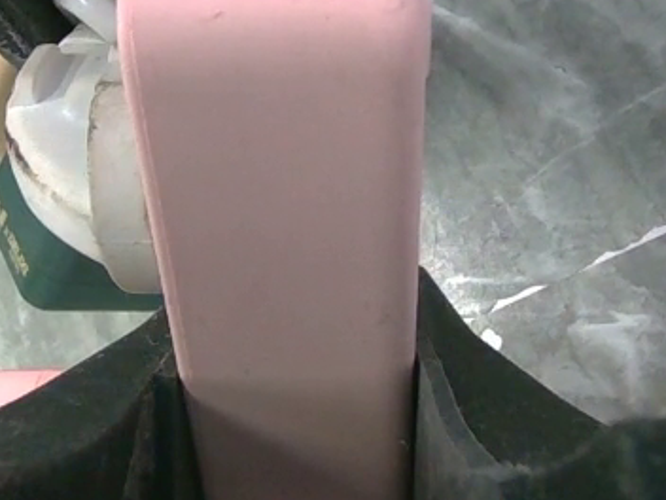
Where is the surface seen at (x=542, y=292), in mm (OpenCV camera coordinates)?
(60, 12, 238)

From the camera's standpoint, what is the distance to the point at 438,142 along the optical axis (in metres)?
0.26

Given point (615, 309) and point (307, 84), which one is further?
point (615, 309)

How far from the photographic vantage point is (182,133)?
76 mm

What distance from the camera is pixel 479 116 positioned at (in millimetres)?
252

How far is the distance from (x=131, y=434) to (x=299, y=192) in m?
0.03

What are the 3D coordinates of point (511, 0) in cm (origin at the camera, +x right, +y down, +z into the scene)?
(5.5, -7.7, 24.8)

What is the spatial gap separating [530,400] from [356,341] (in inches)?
0.77

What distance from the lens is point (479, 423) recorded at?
80mm

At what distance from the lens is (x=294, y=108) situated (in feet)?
0.24

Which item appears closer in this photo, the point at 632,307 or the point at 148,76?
the point at 148,76

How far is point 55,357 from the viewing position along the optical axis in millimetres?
353

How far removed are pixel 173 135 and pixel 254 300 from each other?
0.068ft

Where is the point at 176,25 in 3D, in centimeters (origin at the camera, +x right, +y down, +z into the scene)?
(-1.4, -2.0, 7.0)

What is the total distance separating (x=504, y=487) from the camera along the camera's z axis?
5.1cm

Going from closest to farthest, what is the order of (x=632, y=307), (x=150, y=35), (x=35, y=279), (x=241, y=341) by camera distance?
1. (x=150, y=35)
2. (x=241, y=341)
3. (x=632, y=307)
4. (x=35, y=279)

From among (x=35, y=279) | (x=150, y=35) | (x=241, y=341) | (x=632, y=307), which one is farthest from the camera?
(x=35, y=279)

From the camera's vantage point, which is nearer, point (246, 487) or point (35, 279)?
point (246, 487)

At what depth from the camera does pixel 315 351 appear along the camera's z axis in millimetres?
92

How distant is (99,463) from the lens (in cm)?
7.2

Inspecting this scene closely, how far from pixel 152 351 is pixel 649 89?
0.17 metres

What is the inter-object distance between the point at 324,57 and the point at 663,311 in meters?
0.17
